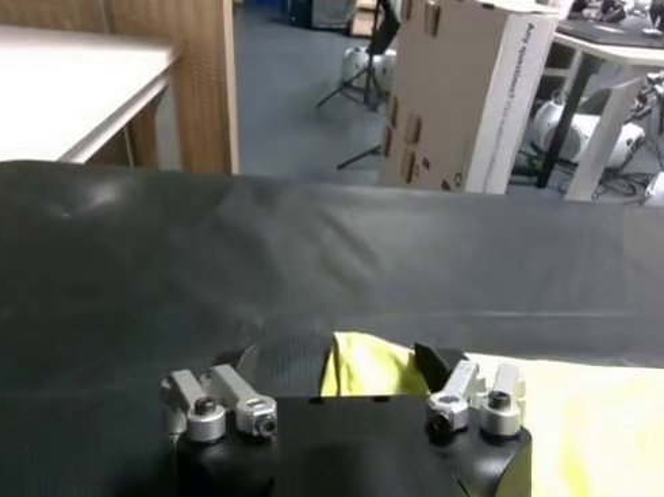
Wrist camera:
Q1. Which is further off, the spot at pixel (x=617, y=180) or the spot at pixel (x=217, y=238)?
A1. the spot at pixel (x=617, y=180)

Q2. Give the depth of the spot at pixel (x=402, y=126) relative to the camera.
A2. 1.48 m

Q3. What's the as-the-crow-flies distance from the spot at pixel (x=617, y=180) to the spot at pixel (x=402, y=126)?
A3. 1.60 m

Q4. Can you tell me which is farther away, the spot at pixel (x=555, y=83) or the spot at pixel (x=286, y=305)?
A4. the spot at pixel (x=555, y=83)

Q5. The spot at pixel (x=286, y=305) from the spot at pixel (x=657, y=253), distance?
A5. 0.29 m

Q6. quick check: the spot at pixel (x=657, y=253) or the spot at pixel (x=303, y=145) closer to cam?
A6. the spot at pixel (x=657, y=253)

